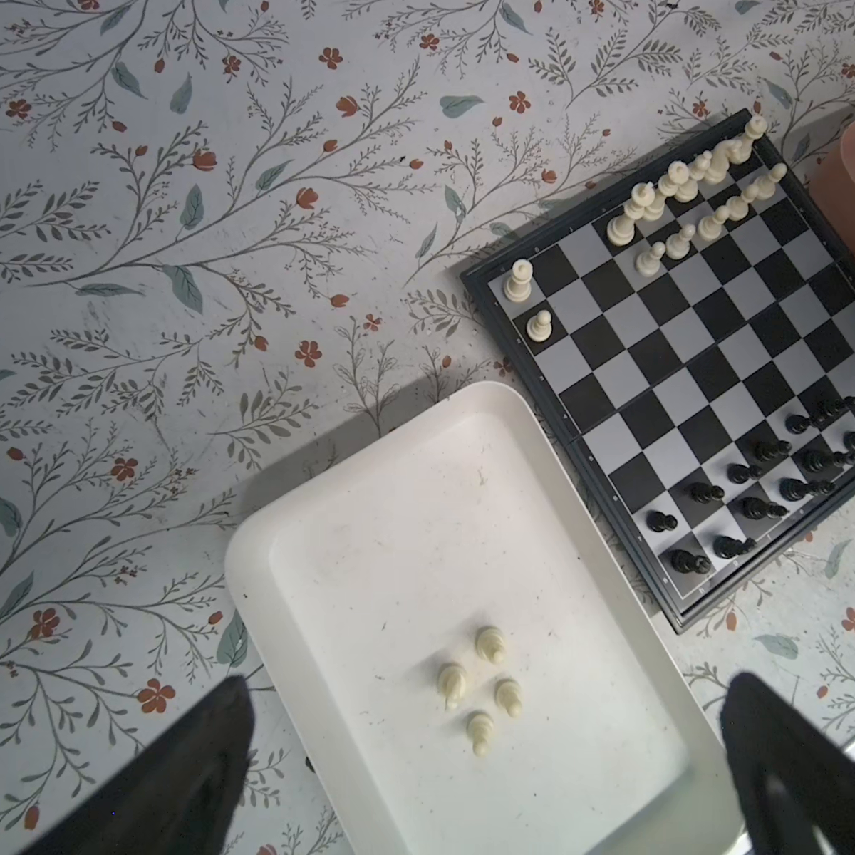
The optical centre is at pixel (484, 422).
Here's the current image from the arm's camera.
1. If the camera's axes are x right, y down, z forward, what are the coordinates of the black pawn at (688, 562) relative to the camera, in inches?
(4.6, 2.9, 11.1)
